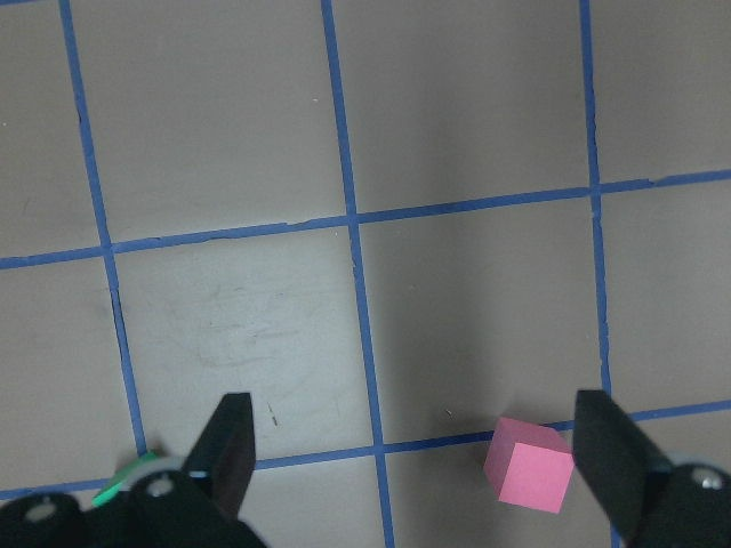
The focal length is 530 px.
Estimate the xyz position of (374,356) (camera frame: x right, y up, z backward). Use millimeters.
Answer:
(-1, -85, -535)

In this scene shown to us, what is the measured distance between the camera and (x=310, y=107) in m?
0.500

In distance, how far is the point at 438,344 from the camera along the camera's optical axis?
0.536m

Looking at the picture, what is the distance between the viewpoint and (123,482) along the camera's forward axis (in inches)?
19.60

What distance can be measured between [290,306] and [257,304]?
3.2cm

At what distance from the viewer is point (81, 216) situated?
50.5 cm

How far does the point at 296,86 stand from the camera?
0.497m

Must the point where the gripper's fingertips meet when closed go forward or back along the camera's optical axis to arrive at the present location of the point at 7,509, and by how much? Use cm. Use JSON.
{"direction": "back", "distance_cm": 6.6}

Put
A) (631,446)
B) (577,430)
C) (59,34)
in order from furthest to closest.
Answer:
1. (59,34)
2. (577,430)
3. (631,446)

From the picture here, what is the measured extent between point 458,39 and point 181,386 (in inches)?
16.87

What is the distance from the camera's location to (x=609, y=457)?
0.121 meters

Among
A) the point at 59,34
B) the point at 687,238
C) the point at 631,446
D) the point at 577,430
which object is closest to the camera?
the point at 631,446

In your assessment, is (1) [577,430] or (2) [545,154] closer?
(1) [577,430]

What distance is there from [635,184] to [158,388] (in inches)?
20.14

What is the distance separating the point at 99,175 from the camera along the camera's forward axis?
50.1cm

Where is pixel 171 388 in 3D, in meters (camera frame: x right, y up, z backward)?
(-0.202, -0.116, -0.531)

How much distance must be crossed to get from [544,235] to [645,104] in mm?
157

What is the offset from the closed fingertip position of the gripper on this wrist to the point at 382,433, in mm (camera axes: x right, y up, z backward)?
(-4, -126, -387)

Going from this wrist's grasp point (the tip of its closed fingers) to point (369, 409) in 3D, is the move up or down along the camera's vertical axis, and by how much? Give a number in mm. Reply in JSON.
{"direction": "down", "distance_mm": 101}

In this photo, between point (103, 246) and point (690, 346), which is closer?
point (103, 246)

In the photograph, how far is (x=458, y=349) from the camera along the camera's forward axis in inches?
21.15

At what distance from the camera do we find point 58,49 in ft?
1.589

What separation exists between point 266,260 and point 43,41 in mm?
281

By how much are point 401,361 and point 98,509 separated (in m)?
0.444

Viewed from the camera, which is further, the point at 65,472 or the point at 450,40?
the point at 65,472

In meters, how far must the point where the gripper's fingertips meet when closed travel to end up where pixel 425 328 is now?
0.376

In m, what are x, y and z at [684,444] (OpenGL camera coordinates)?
(0.327, -0.182, -0.562)
